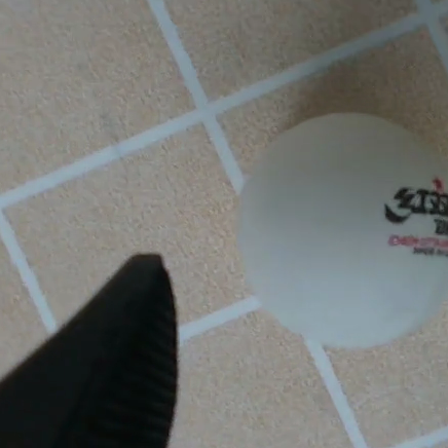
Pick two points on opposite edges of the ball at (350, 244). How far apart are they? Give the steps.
Real span ≈ 3.9 cm
Edges: (350, 114), (350, 347)
Span in pixels = 347 - 114 = 233 px
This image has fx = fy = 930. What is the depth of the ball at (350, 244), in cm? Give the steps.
Distance from the camera = focal length * real span / span in pixels = 930 * 3.9 / 233 = 15.6 cm
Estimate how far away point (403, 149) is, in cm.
15.5
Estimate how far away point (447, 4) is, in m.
0.180
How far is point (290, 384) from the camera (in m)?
0.192
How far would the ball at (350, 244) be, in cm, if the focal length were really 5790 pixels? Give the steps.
Distance from the camera = focal length * real span / span in pixels = 5790 * 3.9 / 233 = 96.9 cm
